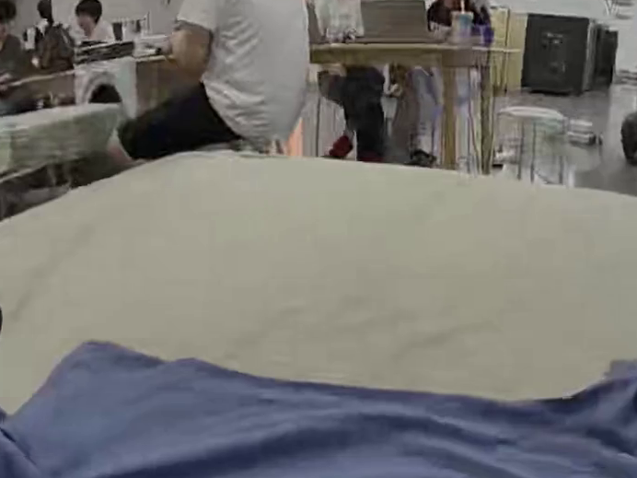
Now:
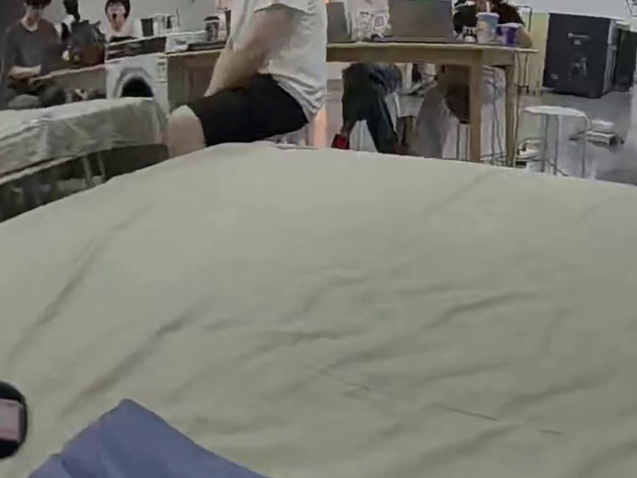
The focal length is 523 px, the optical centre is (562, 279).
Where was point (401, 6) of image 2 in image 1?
[377, 7]
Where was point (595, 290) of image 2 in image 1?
[574, 311]
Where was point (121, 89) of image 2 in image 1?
[90, 96]
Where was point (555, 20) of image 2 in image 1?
[533, 20]
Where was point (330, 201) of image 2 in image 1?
[301, 209]
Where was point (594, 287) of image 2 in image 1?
[573, 308]
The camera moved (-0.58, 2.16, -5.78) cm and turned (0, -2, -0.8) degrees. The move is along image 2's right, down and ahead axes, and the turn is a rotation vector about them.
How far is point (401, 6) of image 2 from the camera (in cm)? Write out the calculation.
Match in image 1: (377, 7)
Lens distortion: too large to triangulate
Depth ~ 208.4 cm
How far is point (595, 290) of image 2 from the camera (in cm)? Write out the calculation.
Match in image 1: (574, 311)
Lens distortion: small
With the camera's turn undone = (574, 311) rotated by (0, 2, 0.8) degrees = (592, 311)
Shift in y = 311 - 290 = 21 px
Pixels from centre = 311 - 279 = 32 px
Depth = (focal length * move down - pixels from centre * move ahead) / shift = (523 * 2.16 - 32 * (-5.78)) / 21 = (1129.68 - (-184.96)) / 21 = 1314.64 / 21 = 62.6 cm
